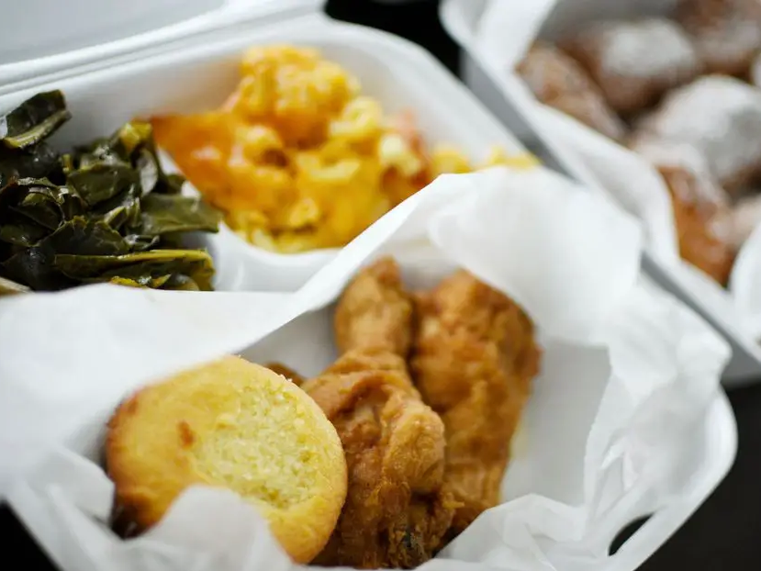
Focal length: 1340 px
### Okay, and how long is the cornbread muffin located at (229, 451)? I need it in centimetres.
I'd put the cornbread muffin located at (229, 451) at 7 centimeters.

### How far is the cornbread muffin located at (229, 451) from where the picture was taken? I need it in centimetres.
About 37 centimeters from the camera.

